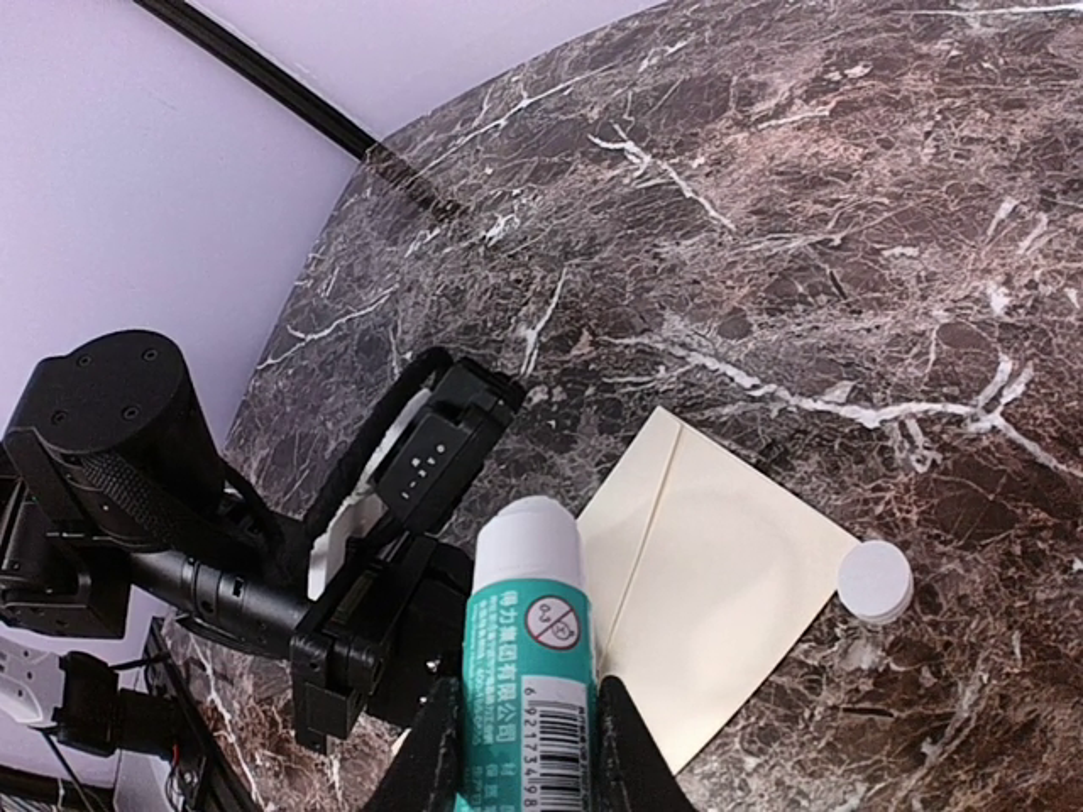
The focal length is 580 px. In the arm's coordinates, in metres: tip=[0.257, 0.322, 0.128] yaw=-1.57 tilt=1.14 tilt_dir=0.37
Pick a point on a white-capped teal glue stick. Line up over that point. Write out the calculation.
White-capped teal glue stick: pixel (528, 650)
Spot straight below the gripper: (527, 701)
Gap right in the image ≈ 0.008 m
Gap up in the image ≈ 0.008 m
Image right, in the arm's axes = (cos(yaw), sin(yaw)) = (cos(-1.57), sin(-1.57)) = (0.001, -1.000)
Image up, in the arm's axes = (-sin(yaw), cos(yaw)) = (1.000, 0.001)
Move = gap right × image right + gap up × image up = 0.008 × (0.001, -1.000) + 0.008 × (1.000, 0.001) = (0.008, -0.008) m
Target = tip + move = (0.257, 0.322) + (0.008, -0.008) = (0.265, 0.314) m
Length of the move = √(0.008² + (-0.008)²) = 0.011 m
Lined up to begin with (within 0.02 m)? 0.011 < 0.02, so yes
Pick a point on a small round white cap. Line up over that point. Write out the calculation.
Small round white cap: pixel (874, 570)
Spot straight below the gripper: (527, 701)
Gap right in the image ≈ 0.054 m
Gap up in the image ≈ 0.032 m
Image right, in the arm's axes = (cos(yaw), sin(yaw)) = (cos(-1.57), sin(-1.57)) = (0.001, -1.000)
Image up, in the arm's axes = (-sin(yaw), cos(yaw)) = (1.000, 0.001)
Move = gap right × image right + gap up × image up = 0.054 × (0.001, -1.000) + 0.032 × (1.000, 0.001) = (0.032, -0.054) m
Target = tip + move = (0.257, 0.322) + (0.032, -0.054) = (0.289, 0.268) m
Length of the move = √(0.032² + (-0.054)²) = 0.063 m
Lined up to begin with (within 0.02 m)? 0.063 ≥ 0.02, so no
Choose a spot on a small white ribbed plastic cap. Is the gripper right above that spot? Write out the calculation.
Small white ribbed plastic cap: pixel (532, 540)
Spot straight below the gripper: (527, 701)
Gap right in the image ≈ 0.004 m
Gap up in the image ≈ 0.029 m
Image right, in the arm's axes = (cos(yaw), sin(yaw)) = (cos(-1.57), sin(-1.57)) = (0.001, -1.000)
Image up, in the arm's axes = (-sin(yaw), cos(yaw)) = (1.000, 0.001)
Move = gap right × image right + gap up × image up = 0.004 × (0.001, -1.000) + 0.029 × (1.000, 0.001) = (0.029, -0.004) m
Target = tip + move = (0.257, 0.322) + (0.029, -0.004) = (0.286, 0.318) m
Length of the move = √(0.029² + (-0.004)²) = 0.029 m
Lined up (within 0.02 m)? 0.029 ≥ 0.02, so no
